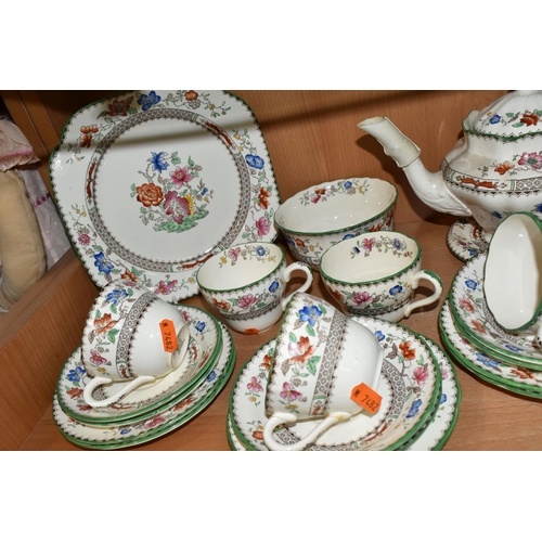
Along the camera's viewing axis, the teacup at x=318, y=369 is 0.565 m out.
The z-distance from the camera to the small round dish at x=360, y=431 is 0.595 m.
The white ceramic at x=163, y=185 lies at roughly 0.772 m from the camera.
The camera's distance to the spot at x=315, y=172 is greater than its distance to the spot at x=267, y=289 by 0.118 m.
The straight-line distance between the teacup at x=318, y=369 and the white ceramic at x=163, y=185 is 0.286 m.
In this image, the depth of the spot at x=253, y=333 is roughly 0.728 m.
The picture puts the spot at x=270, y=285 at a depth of 0.694 m.
